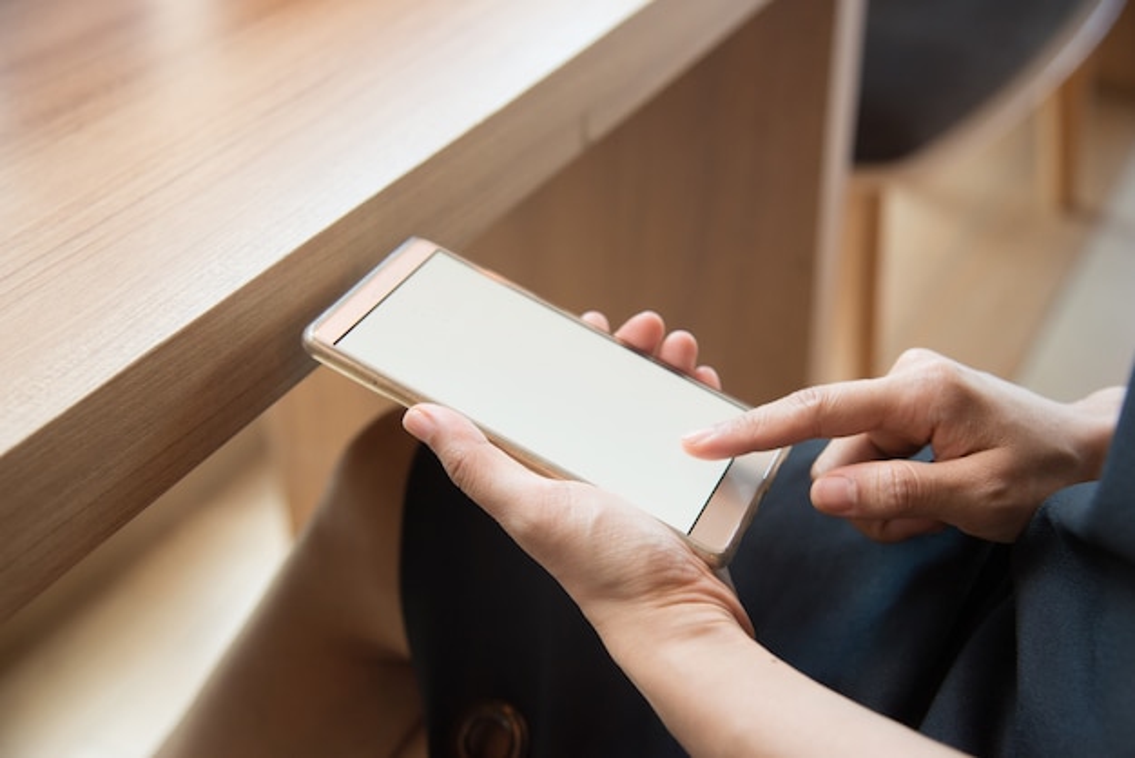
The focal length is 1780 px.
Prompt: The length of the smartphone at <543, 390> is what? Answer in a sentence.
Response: I'd put the smartphone at <543, 390> at 0.140 m.

